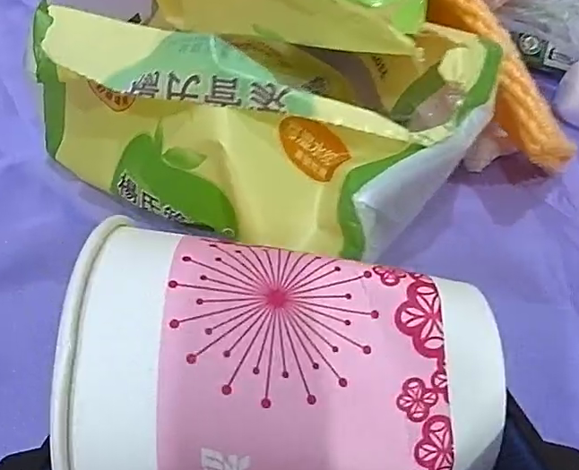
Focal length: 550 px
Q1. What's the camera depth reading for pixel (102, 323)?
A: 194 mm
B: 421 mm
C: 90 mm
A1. C

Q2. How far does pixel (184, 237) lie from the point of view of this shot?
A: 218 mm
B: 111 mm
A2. B

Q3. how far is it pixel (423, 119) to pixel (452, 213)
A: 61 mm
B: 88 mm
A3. A

